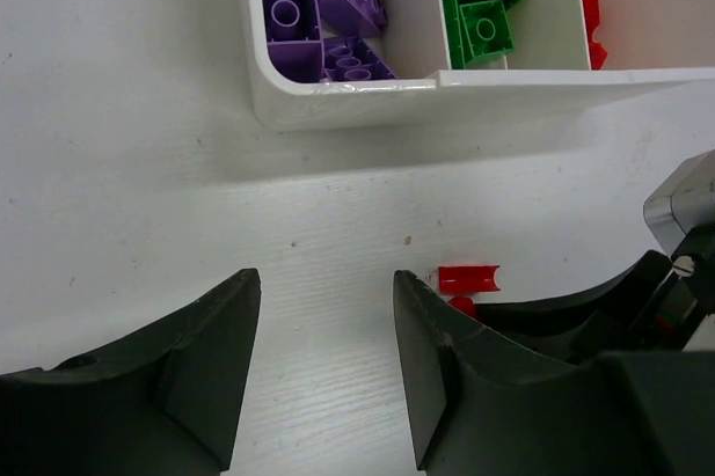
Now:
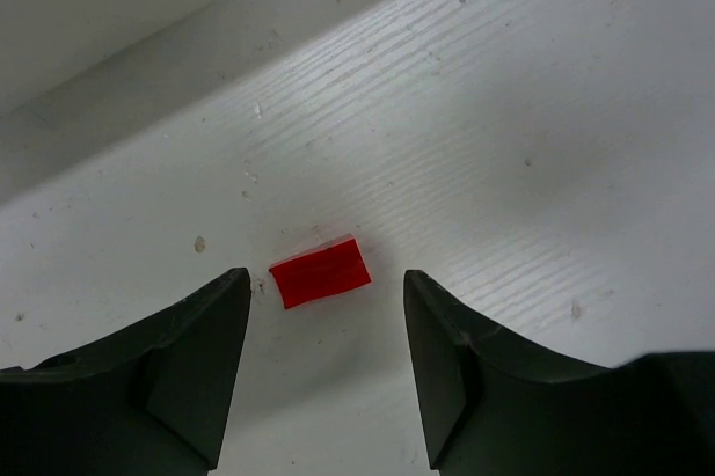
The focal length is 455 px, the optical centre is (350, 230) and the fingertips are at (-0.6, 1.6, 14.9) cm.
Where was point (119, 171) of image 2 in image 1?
[381, 183]
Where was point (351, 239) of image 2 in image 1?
[497, 265]
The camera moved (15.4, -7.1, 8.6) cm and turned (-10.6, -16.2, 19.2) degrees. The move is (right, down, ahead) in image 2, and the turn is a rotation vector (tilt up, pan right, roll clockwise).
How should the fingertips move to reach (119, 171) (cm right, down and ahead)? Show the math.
Same point in image 1: (381, 183)
Lens distortion: small
Without the rotation = (381, 183) rotated by (10.6, 16.2, -19.2) degrees = (484, 60)
Parallax in x = 484 - 119 = 365 px
Pixels from centre = 484 - 350 = 134 px
Depth = (focal length * move right - pixels from centre * move ahead) / parallax = (455 * 15.4 - 134 * 8.6) / 365 = (7007 - 1152.4) / 365 = 5854.6 / 365 = 16.0 cm
Right of the camera = (x - centre x) * depth / focal length = (119 - 350) * 16.0 / 455 = -8.1 cm
Down from the camera = (y - centre y) * depth / focal length = (171 - 230) * 16.0 / 455 = -2.1 cm
Offset = (right, down, depth) - fingertips = (-8.1, -2.1, 16.0) - (-0.6, 1.6, 14.9) = (-7.5, -3.7, 1.1) cm
Is that point where the fingertips would close? no
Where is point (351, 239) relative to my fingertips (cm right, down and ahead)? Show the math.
Same point in image 1: (497, 265)
Lens distortion: small
Without the rotation = (497, 265) rotated by (10.6, 16.2, -19.2) degrees = (648, 98)
Parallax in x = 648 - 351 = 297 px
Pixels from centre = 648 - 350 = 298 px
Depth = (focal length * move right - pixels from centre * move ahead) / parallax = (455 * 15.4 - 298 * 8.6) / 297 = (7007 - 2562.8) / 297 = 4444.2 / 297 = 15.0 cm
Right of the camera = (x - centre x) * depth / focal length = (351 - 350) * 15.0 / 455 = 0.0 cm
Down from the camera = (y - centre y) * depth / focal length = (239 - 230) * 15.0 / 455 = 0.3 cm
Offset = (right, down, depth) - fingertips = (0.0, 0.3, 15.0) - (-0.6, 1.6, 14.9) = (0.6, -1.3, 0.1) cm
Is that point where the fingertips would close? maybe
